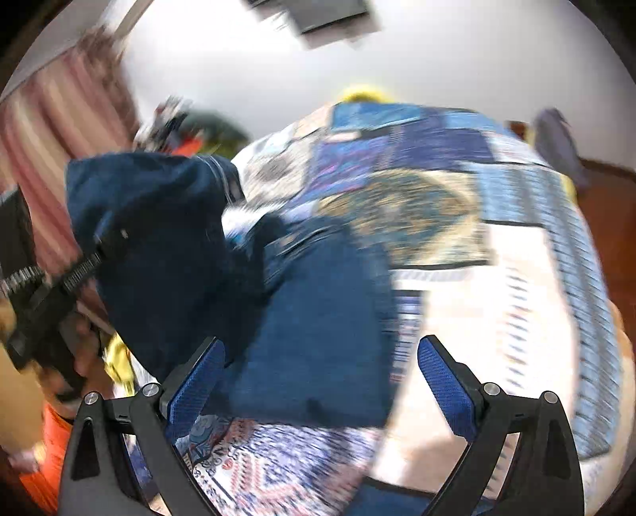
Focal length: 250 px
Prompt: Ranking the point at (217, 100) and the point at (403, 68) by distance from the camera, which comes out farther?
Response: point at (217, 100)

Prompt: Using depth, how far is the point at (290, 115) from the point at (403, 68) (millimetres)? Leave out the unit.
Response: 775

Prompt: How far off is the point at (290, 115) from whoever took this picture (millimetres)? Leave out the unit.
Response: 1353

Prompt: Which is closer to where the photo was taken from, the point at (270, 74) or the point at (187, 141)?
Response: point at (270, 74)

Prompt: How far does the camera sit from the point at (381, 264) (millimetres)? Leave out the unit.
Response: 280

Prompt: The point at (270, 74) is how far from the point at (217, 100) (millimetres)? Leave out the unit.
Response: 474

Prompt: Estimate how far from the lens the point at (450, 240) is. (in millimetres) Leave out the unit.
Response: 257

